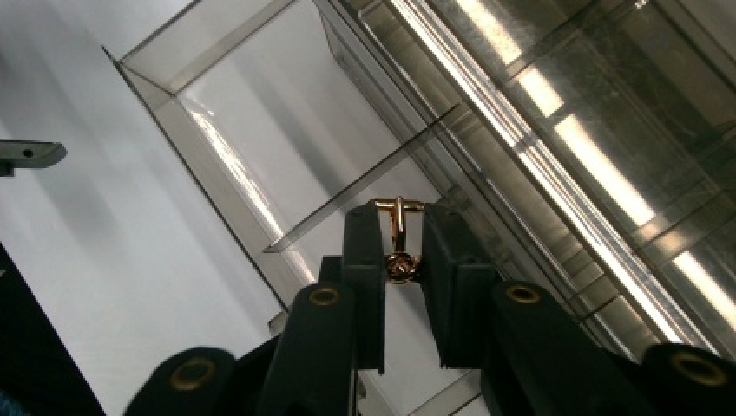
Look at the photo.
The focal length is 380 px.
Q1. Which is farther out, the point at (363,264) or the point at (344,151)? Answer in a sentence.
A1. I think the point at (344,151).

Q2. I'd like the distance from the camera to the point at (75,214). Answer in a sentence.
A2. That's 21.0cm.

Q3. Distance of the point at (256,170) from the lens? Answer in a sentence.
A3. The point at (256,170) sits about 20.7cm away.

Q4. Find the difference in distance from the camera, the point at (39,319) versus the point at (155,77). Tell me briefly.
A4. 15.7cm behind.

Q5. Depth to the point at (370,91), please. Tell me briefly.
A5. Maybe 19.4cm.

Q6. Measure how far the point at (256,170) and the point at (75,214) are from each other. Tell me briefly.
A6. Roughly 10.5cm.

